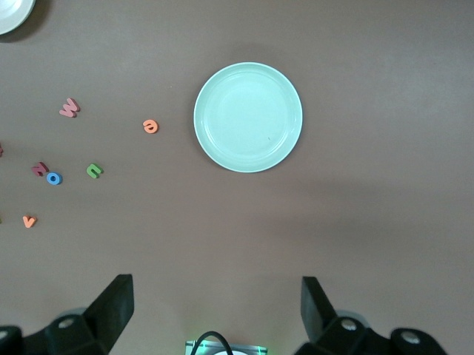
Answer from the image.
Q: What distance is the pale mint-green plate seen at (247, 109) from the robot's fingertips? Tell me briefly.
A: About 16.5 inches.
